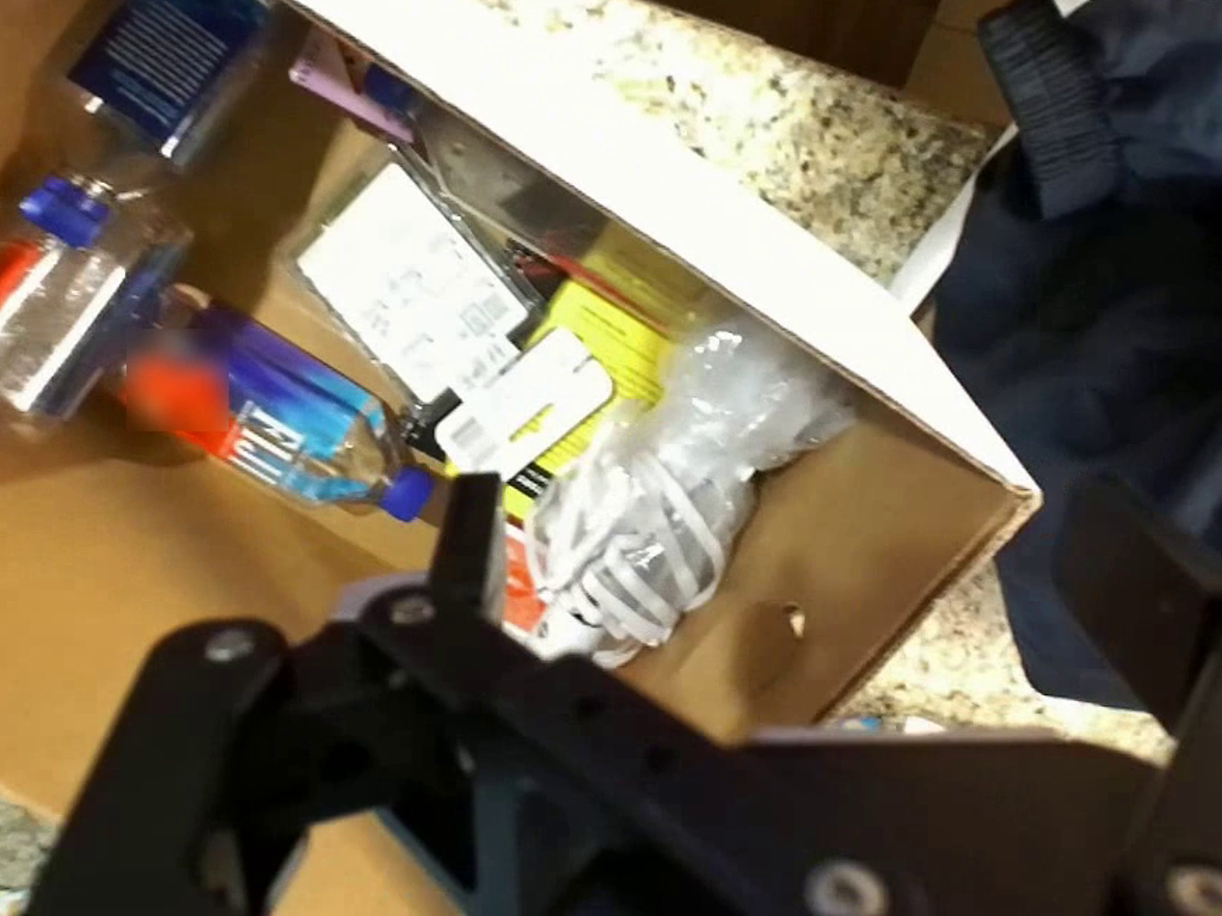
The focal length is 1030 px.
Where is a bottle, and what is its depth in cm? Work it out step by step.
Pixel: (219, 384)
Endpoints: (140, 343), (432, 489)
Apparent size = √((432 - 140)² + (489 - 343)²) = 326 px
True size ≈ 16.8 cm
Distance = focal length · true size / apparent size = 1030 · 16.8 / 326 = 53.1 cm
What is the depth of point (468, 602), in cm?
12.4
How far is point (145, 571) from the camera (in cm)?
51.4
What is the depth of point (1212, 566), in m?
0.126
